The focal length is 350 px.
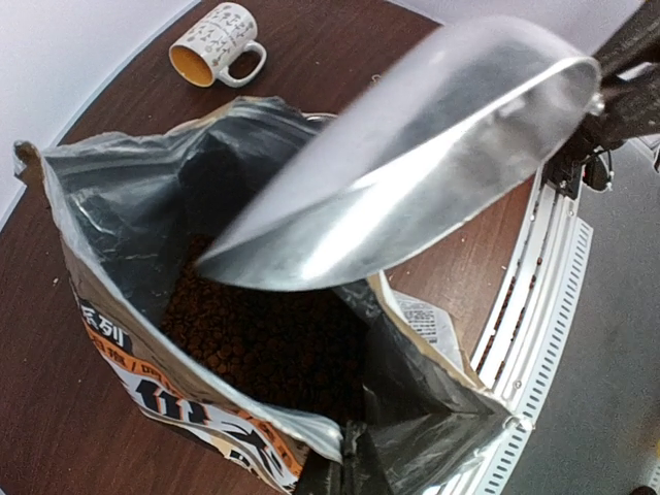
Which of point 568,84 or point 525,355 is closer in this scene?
point 568,84

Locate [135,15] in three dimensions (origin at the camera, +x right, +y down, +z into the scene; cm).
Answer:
(-36.6, -43.6, 44.5)

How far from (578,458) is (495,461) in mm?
147

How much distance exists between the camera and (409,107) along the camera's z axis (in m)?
0.053

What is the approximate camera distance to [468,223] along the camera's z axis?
43.8 cm

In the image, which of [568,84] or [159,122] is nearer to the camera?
[568,84]

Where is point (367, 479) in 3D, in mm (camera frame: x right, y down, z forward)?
(6, 47, 63)

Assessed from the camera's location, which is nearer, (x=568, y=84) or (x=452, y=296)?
(x=568, y=84)

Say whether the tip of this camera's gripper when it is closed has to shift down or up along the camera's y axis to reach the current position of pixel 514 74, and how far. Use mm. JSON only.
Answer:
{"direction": "up", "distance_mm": 86}

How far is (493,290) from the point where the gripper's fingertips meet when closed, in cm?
37.8

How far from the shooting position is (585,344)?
40.3 centimetres

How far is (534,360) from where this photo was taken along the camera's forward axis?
393mm

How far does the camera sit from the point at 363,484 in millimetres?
62

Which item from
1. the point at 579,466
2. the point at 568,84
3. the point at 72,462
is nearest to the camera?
the point at 568,84

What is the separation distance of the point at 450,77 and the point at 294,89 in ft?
1.585

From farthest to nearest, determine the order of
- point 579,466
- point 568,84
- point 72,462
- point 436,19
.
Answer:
point 436,19, point 579,466, point 72,462, point 568,84

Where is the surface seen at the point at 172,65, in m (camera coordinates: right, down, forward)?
(-0.281, -0.326, 0.478)

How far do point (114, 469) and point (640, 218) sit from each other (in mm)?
921

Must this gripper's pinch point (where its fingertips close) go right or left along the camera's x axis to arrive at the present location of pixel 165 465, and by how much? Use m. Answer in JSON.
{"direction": "left", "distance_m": 0.208}

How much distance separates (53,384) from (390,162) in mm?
515

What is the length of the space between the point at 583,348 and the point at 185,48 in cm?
72.0

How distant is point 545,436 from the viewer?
36.5cm

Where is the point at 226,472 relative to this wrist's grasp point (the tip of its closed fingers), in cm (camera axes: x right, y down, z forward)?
(-13.1, 19.4, 24.0)

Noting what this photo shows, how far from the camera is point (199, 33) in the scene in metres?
0.390

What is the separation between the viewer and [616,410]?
0.378 m

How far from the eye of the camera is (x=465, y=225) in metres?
0.436

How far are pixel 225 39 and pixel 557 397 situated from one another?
67.9cm
